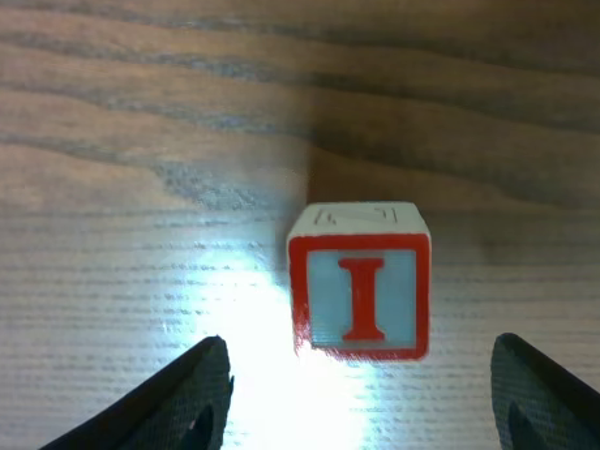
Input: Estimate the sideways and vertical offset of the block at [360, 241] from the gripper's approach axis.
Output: right by 0.1 cm / up by 3.0 cm
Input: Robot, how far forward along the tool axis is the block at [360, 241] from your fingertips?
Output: 0.5 cm
